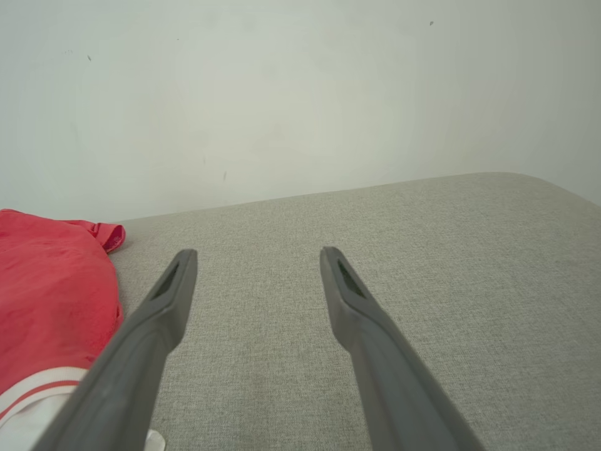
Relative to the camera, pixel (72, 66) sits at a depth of 51.7 cm.
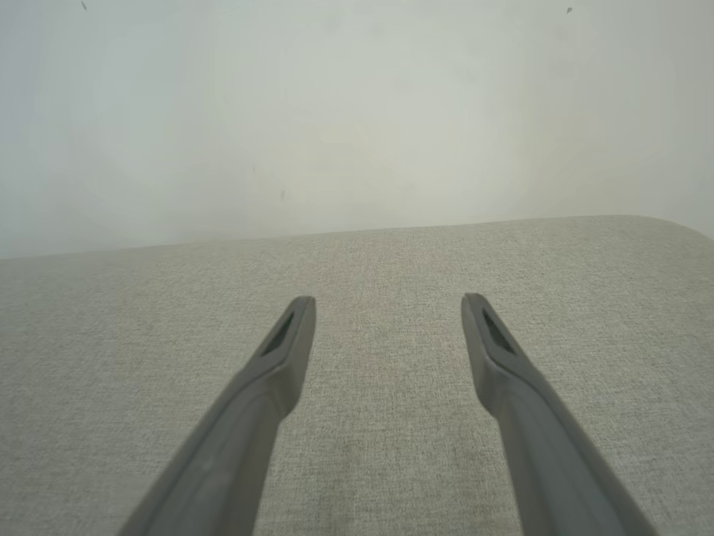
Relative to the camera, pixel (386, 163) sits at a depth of 51.8 cm.
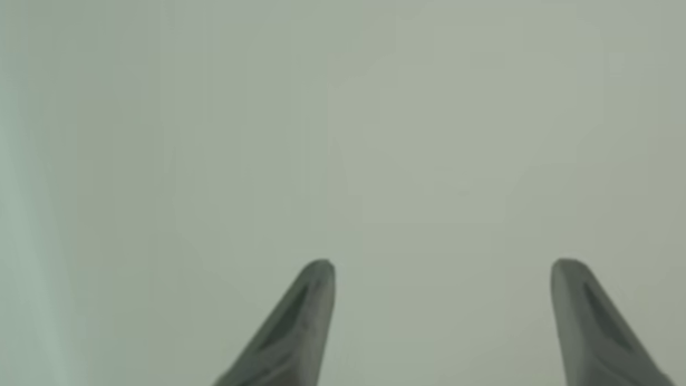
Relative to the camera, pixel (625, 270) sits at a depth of 47.7 cm.
